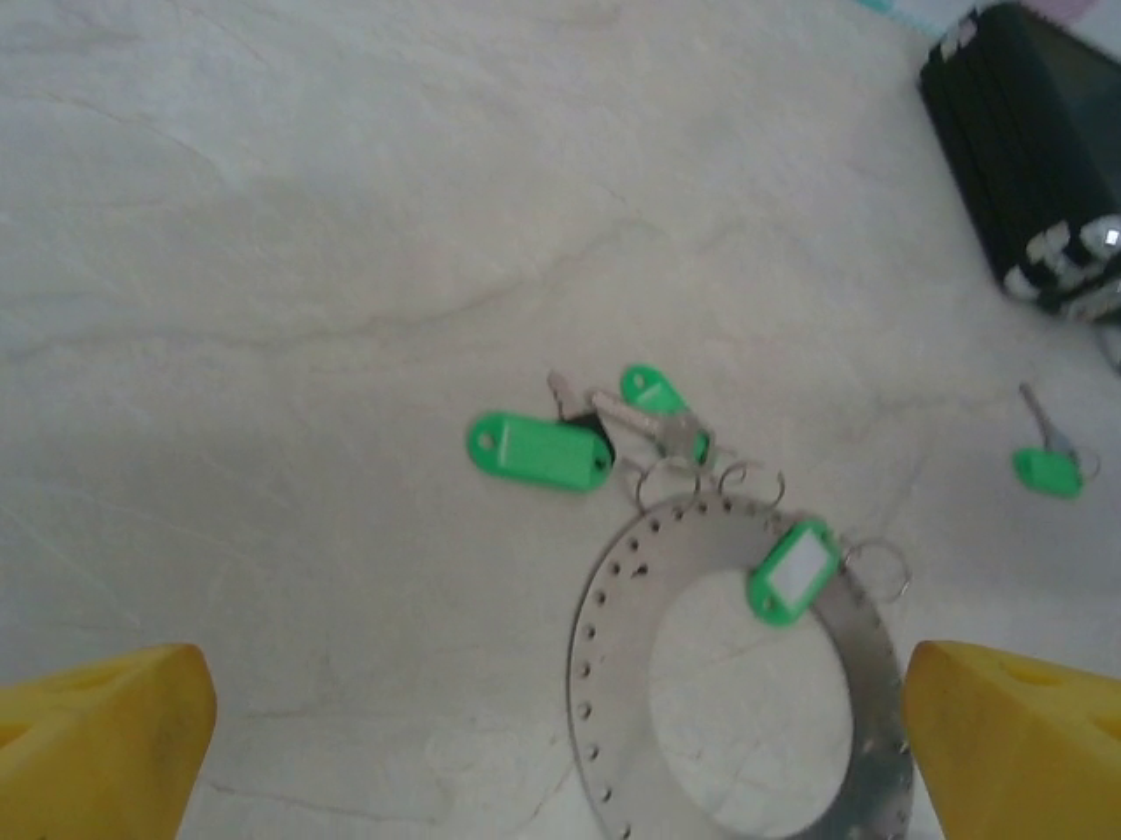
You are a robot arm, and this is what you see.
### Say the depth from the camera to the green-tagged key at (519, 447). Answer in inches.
Around 8.8 in

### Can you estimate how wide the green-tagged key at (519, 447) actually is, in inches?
Around 0.8 in

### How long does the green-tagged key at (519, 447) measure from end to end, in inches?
Around 2.0 in

